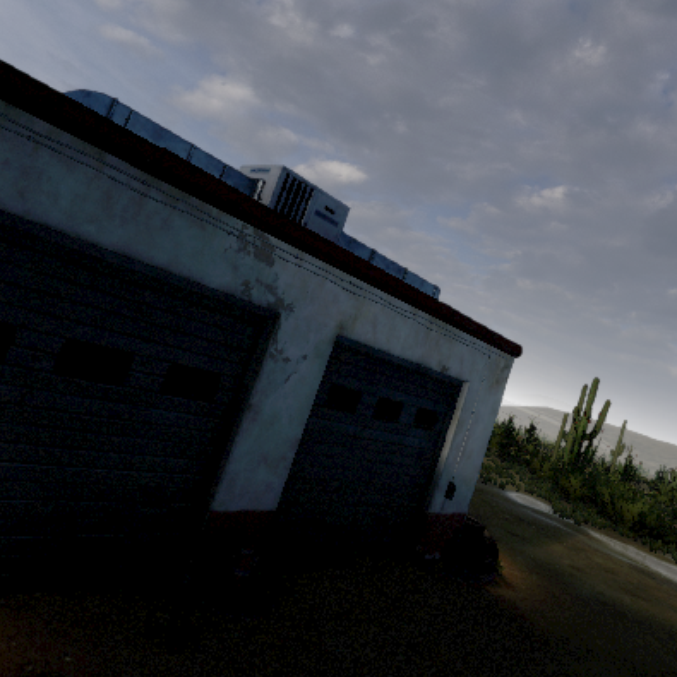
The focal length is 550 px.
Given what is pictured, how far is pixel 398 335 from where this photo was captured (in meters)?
8.24

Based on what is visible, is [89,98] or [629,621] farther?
[629,621]

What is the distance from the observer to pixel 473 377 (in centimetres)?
1000

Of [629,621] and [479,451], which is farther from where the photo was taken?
[629,621]

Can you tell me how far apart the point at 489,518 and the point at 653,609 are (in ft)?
16.5

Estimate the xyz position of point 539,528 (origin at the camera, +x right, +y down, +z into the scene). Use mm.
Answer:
(6827, 6349, 18790)

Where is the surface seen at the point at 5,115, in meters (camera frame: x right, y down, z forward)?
(-2.58, -1.75, 4.32)

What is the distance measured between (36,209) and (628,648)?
11.1 m

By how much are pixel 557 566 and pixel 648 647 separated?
3985mm

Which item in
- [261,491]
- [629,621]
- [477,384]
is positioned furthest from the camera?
[629,621]

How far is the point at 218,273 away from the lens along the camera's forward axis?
5.94m

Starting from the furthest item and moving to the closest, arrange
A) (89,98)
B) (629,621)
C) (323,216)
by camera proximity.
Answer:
(629,621) > (323,216) > (89,98)

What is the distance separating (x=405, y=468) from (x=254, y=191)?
5.17 meters

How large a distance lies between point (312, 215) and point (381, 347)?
2154 millimetres

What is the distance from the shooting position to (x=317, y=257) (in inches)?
266

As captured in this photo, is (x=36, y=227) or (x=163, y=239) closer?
(x=36, y=227)

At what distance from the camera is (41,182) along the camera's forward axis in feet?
15.2

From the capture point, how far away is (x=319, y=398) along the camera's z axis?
7.65m

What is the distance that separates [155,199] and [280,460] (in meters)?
3.58

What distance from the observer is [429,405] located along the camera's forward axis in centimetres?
950

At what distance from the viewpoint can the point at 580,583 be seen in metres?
13.2

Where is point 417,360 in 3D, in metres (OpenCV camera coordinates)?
(1.27, 0.33, 8.70)

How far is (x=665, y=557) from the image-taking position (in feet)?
75.7
